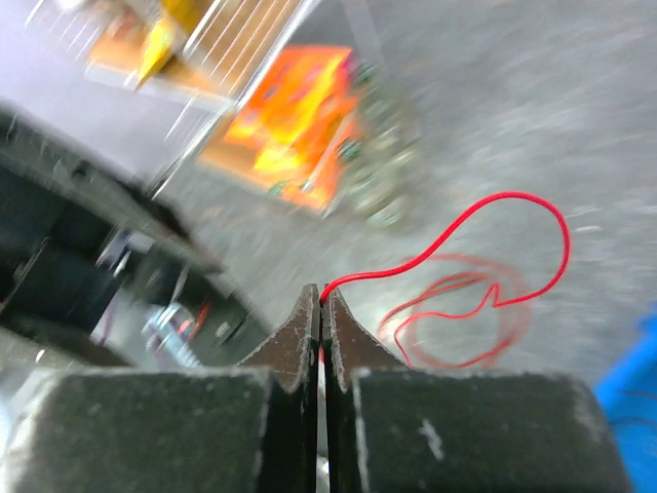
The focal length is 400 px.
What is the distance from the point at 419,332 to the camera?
1.599 ft

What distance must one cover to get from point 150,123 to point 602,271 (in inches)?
29.16

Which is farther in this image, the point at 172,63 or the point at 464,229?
the point at 464,229

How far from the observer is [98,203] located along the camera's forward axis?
0.195 metres

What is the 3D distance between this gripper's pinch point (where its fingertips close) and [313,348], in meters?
0.060

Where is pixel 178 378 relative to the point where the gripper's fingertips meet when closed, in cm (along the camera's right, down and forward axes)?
(-1.0, -0.7, -11.5)

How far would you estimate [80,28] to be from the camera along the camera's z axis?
0.516 m

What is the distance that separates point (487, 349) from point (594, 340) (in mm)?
108

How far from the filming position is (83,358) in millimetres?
201

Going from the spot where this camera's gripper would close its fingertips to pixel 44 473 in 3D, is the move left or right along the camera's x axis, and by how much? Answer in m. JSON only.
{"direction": "left", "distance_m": 0.018}

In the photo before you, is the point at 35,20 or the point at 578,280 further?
the point at 35,20

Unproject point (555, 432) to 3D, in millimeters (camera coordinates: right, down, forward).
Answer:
(18, 14, 31)

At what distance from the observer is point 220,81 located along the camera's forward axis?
0.355 metres

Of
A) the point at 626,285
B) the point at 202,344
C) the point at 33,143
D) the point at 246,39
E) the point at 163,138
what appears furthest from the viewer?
the point at 163,138

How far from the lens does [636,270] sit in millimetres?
423

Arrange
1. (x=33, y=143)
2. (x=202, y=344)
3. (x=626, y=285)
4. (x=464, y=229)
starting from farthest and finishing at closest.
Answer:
(x=202, y=344) > (x=464, y=229) > (x=626, y=285) > (x=33, y=143)

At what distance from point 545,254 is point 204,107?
2.113ft

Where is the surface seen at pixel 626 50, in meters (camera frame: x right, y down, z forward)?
(0.380, -0.248, 0.503)

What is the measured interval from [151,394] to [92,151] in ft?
2.604

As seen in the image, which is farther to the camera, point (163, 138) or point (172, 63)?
point (163, 138)

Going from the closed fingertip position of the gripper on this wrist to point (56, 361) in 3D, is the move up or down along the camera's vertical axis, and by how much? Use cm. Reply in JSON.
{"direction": "down", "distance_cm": 3.6}

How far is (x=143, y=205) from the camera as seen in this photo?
0.217m

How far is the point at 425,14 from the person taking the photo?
2.115ft

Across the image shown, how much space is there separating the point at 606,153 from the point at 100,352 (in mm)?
550

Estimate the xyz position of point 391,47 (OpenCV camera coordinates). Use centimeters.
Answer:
(10.6, -32.4, 64.9)

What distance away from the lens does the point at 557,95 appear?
1.698ft

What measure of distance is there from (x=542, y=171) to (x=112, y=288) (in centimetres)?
48.6
